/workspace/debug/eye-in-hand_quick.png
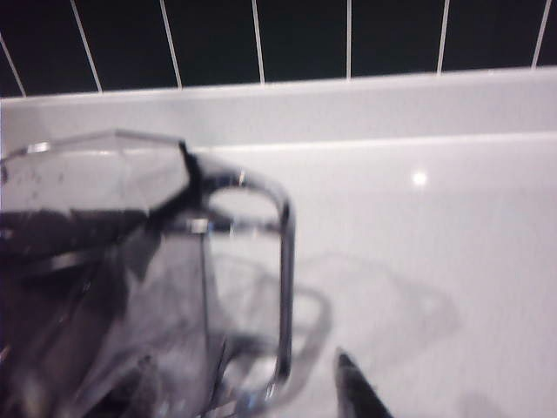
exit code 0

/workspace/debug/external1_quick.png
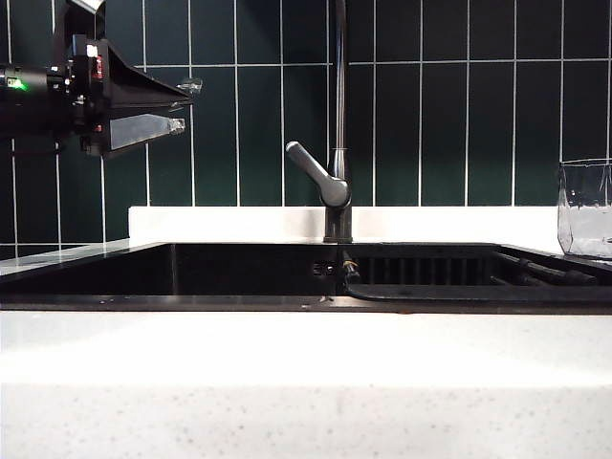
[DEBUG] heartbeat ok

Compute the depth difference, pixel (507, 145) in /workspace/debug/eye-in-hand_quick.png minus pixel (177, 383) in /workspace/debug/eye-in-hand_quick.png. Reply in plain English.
The additional distance from the camera to pixel (507, 145) in /workspace/debug/eye-in-hand_quick.png, beyond pixel (177, 383) in /workspace/debug/eye-in-hand_quick.png, is 177 millimeters.

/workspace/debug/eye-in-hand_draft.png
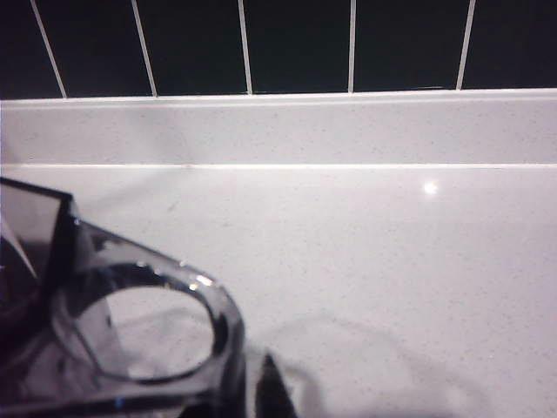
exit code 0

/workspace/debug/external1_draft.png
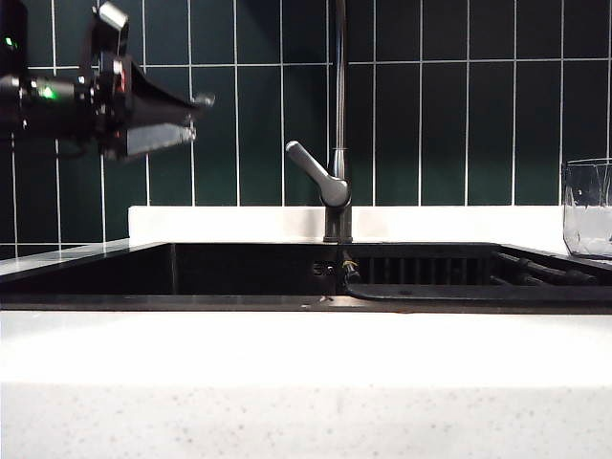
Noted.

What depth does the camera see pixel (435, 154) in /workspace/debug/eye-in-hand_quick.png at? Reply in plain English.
The scene depth at pixel (435, 154) in /workspace/debug/eye-in-hand_quick.png is 345 millimeters.

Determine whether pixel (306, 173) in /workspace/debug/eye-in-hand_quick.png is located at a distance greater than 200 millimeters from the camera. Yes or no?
yes

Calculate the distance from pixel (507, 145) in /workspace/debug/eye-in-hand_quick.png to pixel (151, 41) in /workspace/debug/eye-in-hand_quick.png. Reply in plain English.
The vector from pixel (507, 145) in /workspace/debug/eye-in-hand_quick.png to pixel (151, 41) in /workspace/debug/eye-in-hand_quick.png has a length of 325 millimeters.

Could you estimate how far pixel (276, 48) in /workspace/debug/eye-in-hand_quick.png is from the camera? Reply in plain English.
In camera coordinates, pixel (276, 48) in /workspace/debug/eye-in-hand_quick.png has a depth of 345 millimeters.

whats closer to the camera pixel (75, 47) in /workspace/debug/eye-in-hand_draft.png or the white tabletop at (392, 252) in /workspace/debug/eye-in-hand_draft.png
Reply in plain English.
Checking pixel (75, 47) in /workspace/debug/eye-in-hand_draft.png against the white tabletop at (392, 252) in /workspace/debug/eye-in-hand_draft.png, the one with less depth is the white tabletop at (392, 252) in /workspace/debug/eye-in-hand_draft.png.

